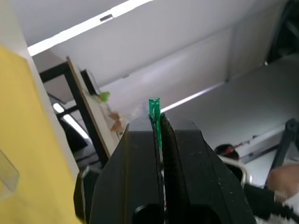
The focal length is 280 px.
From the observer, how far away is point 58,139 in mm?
632

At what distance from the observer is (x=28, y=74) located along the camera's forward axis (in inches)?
24.28

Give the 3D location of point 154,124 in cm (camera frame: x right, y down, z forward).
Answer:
(0.1, 0.4, 8.6)

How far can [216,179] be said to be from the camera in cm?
6.4

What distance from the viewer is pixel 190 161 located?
6.8cm

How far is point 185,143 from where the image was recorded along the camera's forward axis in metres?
0.072

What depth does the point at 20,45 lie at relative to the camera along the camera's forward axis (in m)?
0.688

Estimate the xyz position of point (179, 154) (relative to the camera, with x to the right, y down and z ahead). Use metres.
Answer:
(0.007, 0.010, 0.069)

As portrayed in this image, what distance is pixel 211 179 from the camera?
0.210 feet

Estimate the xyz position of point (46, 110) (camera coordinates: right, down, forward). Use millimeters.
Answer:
(-250, -4, 646)

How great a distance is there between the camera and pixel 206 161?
0.224 ft

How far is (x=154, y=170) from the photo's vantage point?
2.60 inches
